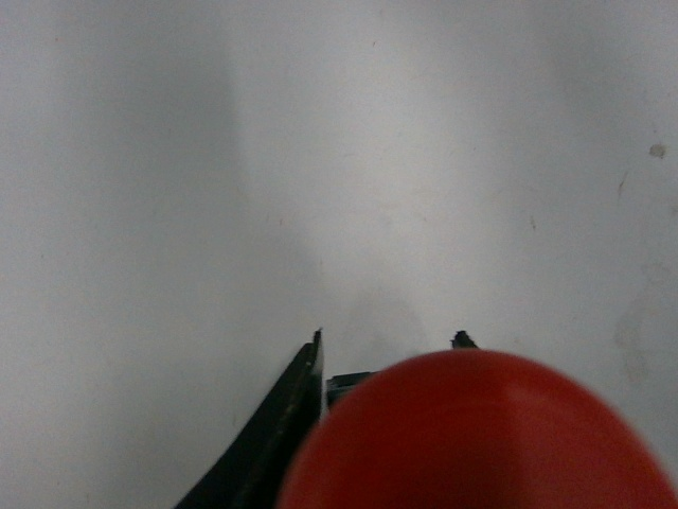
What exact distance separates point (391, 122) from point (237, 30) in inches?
2.21

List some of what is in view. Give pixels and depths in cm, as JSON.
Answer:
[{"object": "red button", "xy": [477, 435], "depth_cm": 5.9}]

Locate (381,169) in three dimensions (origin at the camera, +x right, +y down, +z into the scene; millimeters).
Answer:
(9, -26, 119)

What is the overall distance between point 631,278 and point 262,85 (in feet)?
0.386

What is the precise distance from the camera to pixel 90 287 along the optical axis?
0.111 metres

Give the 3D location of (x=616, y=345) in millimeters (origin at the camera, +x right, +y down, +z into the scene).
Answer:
(68, 21, 108)

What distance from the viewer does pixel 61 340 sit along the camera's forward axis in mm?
107

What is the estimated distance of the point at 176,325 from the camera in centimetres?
10.8

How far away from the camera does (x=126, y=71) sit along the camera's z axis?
0.128 metres

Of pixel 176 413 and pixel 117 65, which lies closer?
pixel 176 413

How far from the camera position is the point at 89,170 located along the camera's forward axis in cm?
12.0

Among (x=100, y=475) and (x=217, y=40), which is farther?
(x=217, y=40)

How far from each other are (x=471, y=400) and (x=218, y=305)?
0.070 m

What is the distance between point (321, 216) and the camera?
11.5 cm

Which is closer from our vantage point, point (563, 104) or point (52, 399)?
point (52, 399)

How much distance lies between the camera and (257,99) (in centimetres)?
12.6

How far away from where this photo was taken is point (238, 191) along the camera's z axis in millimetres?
117

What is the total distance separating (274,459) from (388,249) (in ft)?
0.198
